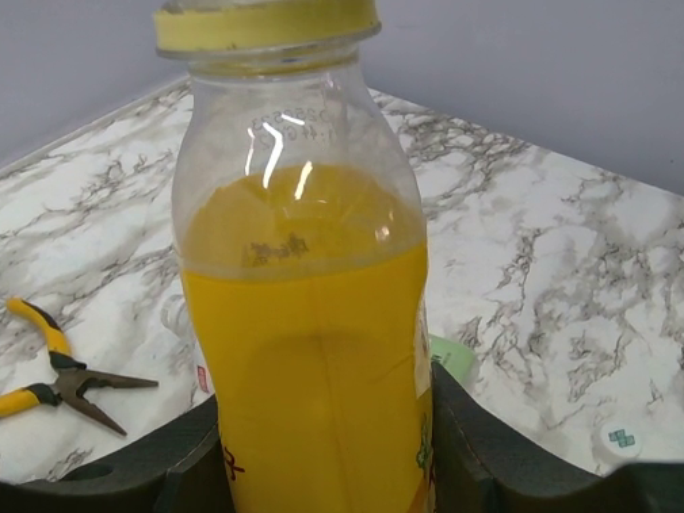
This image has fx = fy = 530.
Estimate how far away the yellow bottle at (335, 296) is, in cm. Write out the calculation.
True size ≈ 3.6 cm
Edges: (189, 310), (424, 289)
Size in the image = √((424 − 189)² + (310 − 289)²) = 236 px
Depth = focal length × true size ÷ size in the image = 530 × 3.6 ÷ 236 = 8.1 cm
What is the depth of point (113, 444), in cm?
35.6
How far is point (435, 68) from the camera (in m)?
0.70
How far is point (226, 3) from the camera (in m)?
0.06
